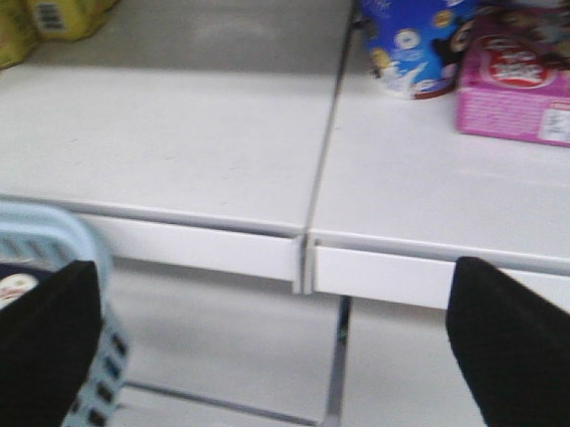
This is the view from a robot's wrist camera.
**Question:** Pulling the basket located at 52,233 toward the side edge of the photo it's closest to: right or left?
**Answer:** left

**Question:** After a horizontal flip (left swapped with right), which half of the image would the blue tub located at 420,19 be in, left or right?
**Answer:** left

